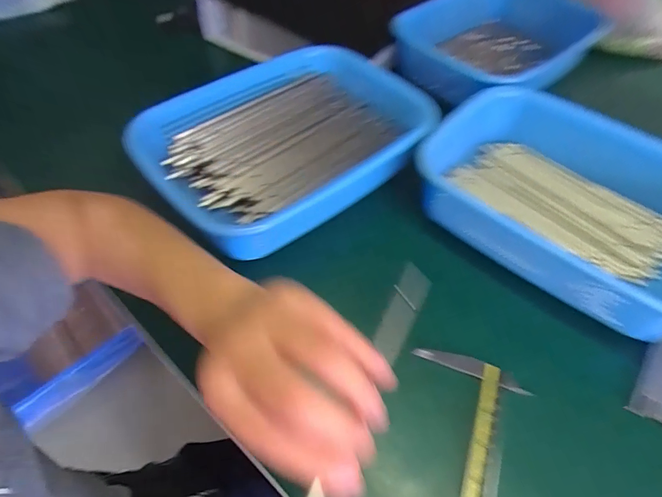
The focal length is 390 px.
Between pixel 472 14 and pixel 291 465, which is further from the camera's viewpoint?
pixel 472 14

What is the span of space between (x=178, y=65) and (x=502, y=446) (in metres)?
0.676

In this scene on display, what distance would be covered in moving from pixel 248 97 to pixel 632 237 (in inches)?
17.04

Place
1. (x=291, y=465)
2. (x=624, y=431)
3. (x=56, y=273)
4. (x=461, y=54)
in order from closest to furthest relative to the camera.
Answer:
(x=291, y=465) < (x=56, y=273) < (x=624, y=431) < (x=461, y=54)

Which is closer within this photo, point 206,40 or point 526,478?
point 526,478

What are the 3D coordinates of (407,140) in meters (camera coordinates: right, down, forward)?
(0.077, -0.109, 0.393)

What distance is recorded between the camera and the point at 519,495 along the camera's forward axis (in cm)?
35.6

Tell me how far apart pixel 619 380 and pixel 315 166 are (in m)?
0.346

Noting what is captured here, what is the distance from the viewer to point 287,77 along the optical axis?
0.460m

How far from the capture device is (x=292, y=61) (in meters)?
0.458

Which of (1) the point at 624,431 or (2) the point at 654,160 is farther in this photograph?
(2) the point at 654,160

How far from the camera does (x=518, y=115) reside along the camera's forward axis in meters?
0.439

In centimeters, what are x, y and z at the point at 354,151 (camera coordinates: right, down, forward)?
(2.5, -10.5, 42.5)

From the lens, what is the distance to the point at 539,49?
0.604m

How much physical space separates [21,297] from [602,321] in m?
0.436

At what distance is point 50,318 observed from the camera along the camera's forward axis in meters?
0.222

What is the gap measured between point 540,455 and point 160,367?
802 millimetres

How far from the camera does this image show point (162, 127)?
1.276 ft

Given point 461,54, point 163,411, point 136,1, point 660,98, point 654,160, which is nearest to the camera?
point 654,160

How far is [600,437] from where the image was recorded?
1.136 ft

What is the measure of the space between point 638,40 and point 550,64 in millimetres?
212

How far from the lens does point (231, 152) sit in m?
0.415

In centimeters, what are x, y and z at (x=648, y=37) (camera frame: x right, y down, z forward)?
(46.5, -30.9, 57.1)
